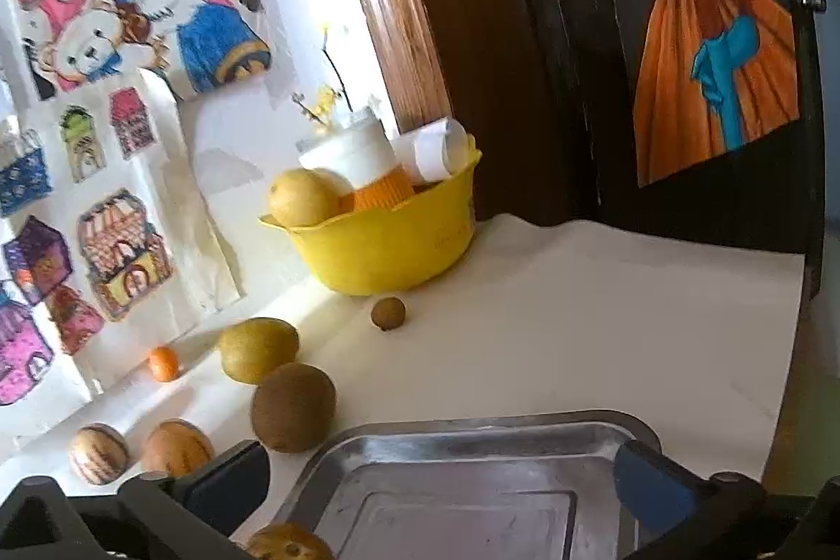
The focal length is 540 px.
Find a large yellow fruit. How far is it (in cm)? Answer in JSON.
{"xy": [301, 198], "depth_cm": 41.1}
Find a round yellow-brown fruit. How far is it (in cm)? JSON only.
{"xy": [261, 343], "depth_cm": 40.1}
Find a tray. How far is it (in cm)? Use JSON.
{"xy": [505, 503], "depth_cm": 25.6}
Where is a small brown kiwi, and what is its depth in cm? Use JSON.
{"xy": [389, 311], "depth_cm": 43.8}
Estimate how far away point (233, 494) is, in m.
0.103
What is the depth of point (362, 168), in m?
0.443
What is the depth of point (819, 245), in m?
1.181
